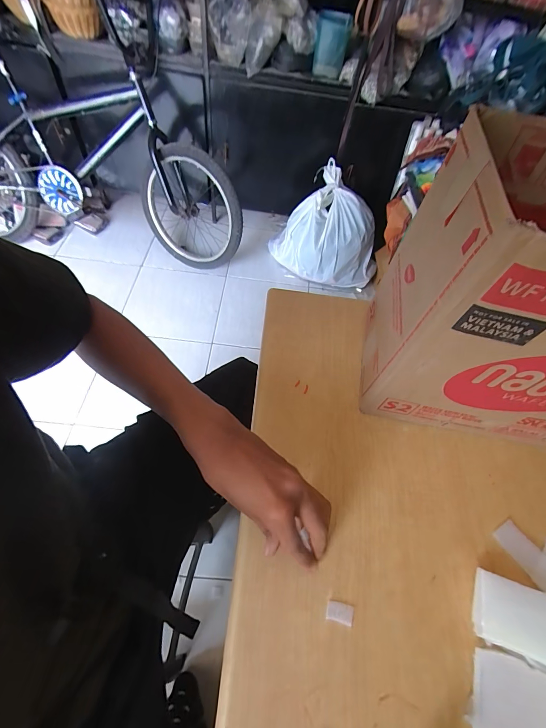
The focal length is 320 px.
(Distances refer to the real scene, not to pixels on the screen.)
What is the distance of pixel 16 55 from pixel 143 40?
0.455 meters

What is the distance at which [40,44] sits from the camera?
1081 millimetres

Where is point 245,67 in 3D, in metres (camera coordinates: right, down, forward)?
(-0.095, -1.044, 1.129)

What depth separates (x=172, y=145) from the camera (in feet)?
3.988

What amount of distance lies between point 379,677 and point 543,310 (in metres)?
0.312

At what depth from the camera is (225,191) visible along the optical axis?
1.241 meters

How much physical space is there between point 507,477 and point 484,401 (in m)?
0.116

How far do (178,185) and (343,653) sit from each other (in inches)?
61.02

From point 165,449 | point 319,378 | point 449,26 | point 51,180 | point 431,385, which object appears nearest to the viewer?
point 431,385

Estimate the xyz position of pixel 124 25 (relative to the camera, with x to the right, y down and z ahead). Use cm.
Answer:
(-49.6, -112.7, 107.0)

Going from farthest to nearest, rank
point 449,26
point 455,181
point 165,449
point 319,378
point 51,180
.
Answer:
1. point 51,180
2. point 449,26
3. point 165,449
4. point 319,378
5. point 455,181

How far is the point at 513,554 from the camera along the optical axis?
1.054 feet

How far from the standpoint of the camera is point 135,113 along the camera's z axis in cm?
114.7

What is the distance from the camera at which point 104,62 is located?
1.110 metres

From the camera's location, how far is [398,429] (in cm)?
38.5

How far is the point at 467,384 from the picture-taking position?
30.4 centimetres

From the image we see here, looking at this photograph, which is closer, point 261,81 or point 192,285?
point 261,81

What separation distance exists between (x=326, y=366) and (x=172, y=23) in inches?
51.96

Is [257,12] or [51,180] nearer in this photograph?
[257,12]

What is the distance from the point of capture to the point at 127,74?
108.1cm

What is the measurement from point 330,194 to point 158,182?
0.702 meters

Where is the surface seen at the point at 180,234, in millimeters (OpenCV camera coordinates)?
(-429, -596, 1481)

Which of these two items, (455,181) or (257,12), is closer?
(455,181)
